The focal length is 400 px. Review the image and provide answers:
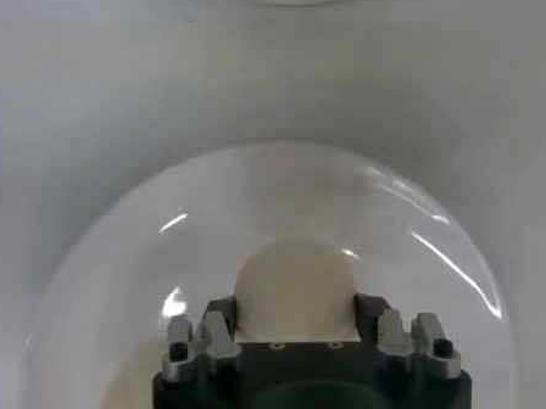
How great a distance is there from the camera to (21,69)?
10.05 inches

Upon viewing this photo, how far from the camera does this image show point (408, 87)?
0.269 meters

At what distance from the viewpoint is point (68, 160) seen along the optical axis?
10.16 inches

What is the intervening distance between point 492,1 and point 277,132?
17.2 cm

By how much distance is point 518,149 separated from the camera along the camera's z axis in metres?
0.275

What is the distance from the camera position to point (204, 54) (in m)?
0.261

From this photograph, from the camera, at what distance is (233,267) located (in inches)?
10.21

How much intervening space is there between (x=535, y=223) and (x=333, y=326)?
17.0 centimetres

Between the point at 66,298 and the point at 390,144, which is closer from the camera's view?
the point at 66,298

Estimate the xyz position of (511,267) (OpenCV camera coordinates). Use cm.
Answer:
(16.7, 4.4, 27.6)

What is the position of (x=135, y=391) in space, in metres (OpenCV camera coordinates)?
(-0.088, 0.119, 0.253)

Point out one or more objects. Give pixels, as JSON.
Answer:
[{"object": "bun", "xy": [294, 284]}]

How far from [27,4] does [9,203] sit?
126 mm

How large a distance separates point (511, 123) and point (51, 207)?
31.2cm

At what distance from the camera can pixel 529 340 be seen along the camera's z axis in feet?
0.913

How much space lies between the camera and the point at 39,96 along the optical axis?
25.6 centimetres

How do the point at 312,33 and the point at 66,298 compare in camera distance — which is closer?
the point at 66,298
